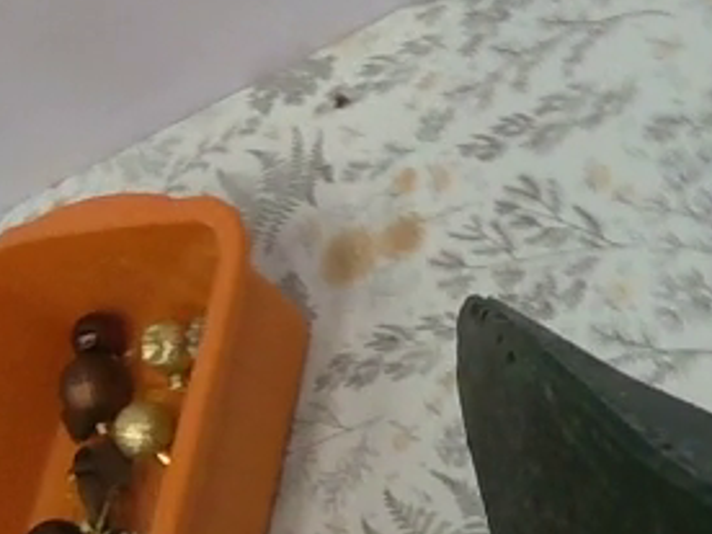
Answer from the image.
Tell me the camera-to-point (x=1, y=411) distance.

About 69.4cm.

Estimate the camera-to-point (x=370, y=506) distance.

About 54.9cm.

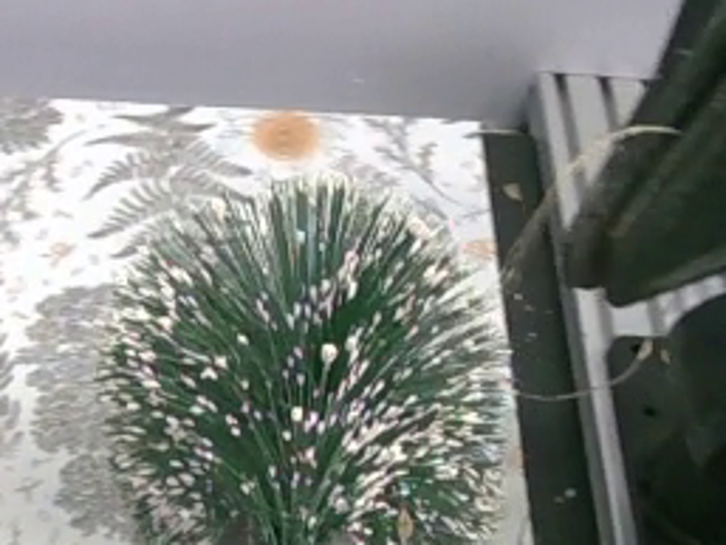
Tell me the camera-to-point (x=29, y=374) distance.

About 56.6cm.

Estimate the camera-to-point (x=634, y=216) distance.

About 21.5cm.

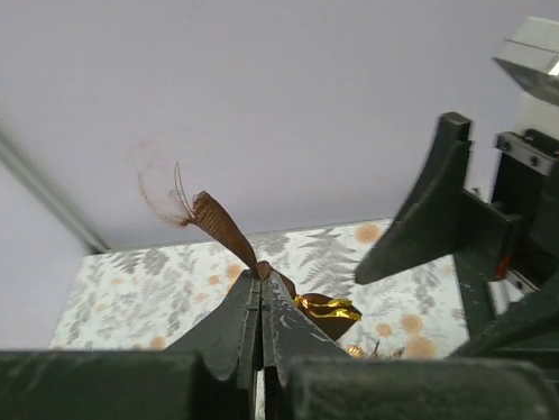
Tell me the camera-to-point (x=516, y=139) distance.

About 25.0cm.

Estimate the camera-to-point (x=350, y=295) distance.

About 67.5cm.

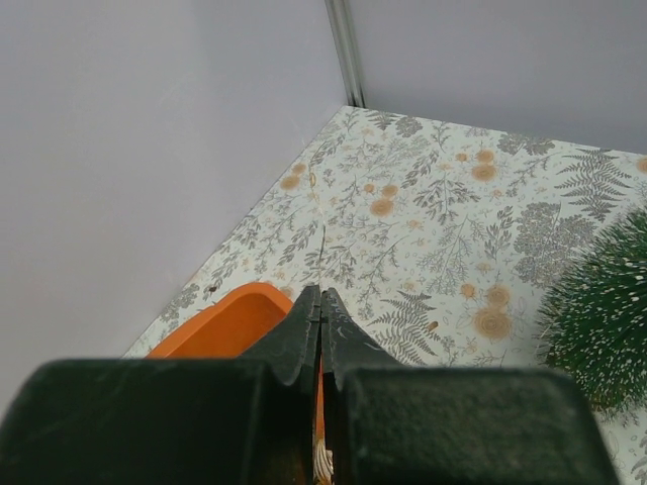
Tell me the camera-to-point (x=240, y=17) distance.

About 60.1cm.

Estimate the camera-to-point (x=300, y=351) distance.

About 8.6cm.

